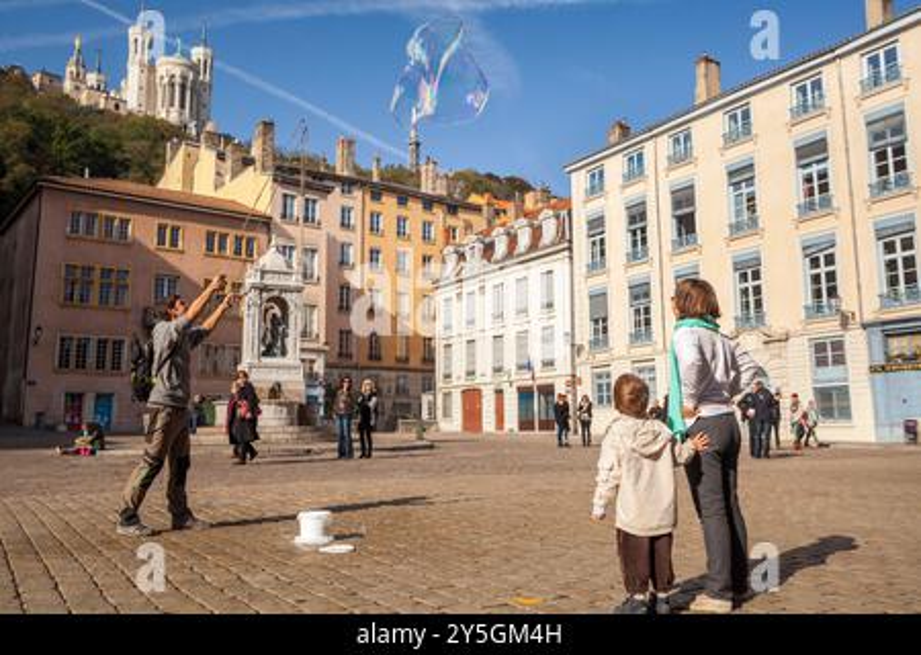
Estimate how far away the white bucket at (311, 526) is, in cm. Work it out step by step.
Endpoints: (293, 538), (332, 538)
Actual size: about 31.6 cm
Size in pixels = 332 - 293 = 39 px
Focal length: about 730 px
Depth = focal length * actual size / size in pixels = 730 * 31.6 / 39 = 591.5 cm
